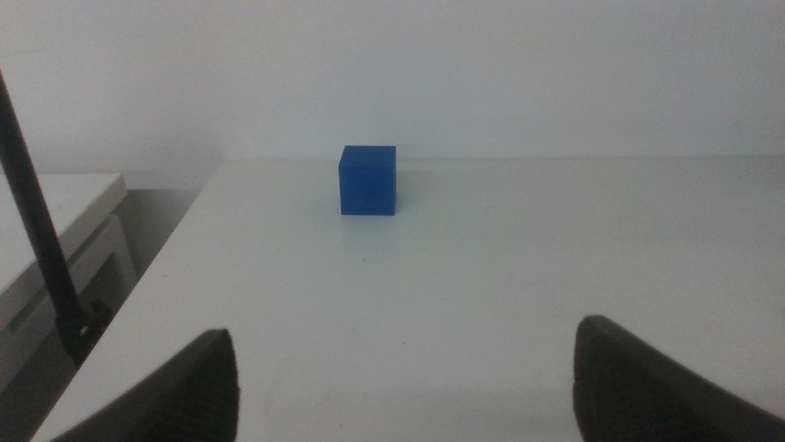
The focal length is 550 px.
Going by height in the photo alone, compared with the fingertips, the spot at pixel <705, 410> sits lower.
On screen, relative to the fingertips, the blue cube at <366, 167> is higher.
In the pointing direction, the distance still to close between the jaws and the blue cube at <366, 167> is 38.8 cm.
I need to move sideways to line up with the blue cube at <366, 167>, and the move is 2.7 cm left.
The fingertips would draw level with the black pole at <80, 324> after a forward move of 30.1 cm.
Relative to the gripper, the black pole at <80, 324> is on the left.
